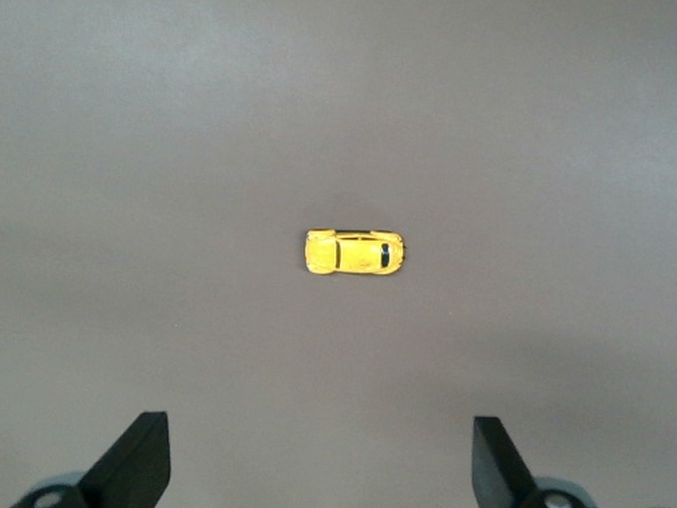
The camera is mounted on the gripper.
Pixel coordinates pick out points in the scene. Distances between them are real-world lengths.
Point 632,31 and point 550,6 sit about 9 centimetres from each other.
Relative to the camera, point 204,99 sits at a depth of 57 centimetres.
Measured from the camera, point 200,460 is 64 centimetres away.
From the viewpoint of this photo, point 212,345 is 62 centimetres away.
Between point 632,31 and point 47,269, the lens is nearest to point 632,31.
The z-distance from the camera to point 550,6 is 52 centimetres.
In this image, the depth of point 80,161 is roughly 59 centimetres.
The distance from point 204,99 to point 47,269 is 27 centimetres.
